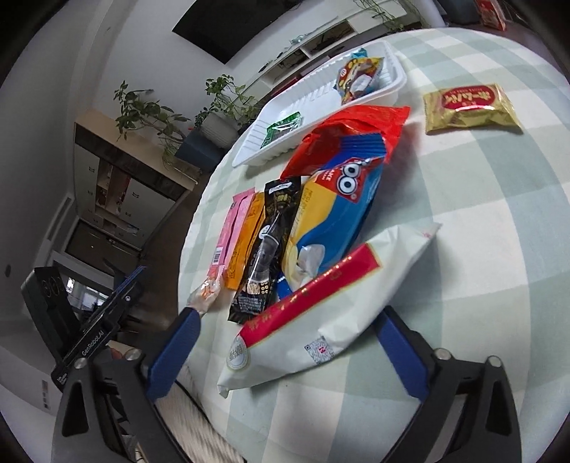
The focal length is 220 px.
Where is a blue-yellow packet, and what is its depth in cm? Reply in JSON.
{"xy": [337, 195], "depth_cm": 12.4}
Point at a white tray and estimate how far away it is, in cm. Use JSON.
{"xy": [313, 97], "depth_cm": 30.8}
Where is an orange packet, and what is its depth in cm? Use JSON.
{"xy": [256, 214], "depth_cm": 25.0}
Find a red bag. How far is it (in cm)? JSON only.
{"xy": [317, 148], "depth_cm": 16.7}
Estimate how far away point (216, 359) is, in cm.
20.1
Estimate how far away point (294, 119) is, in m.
0.296
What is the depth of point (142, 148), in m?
2.409
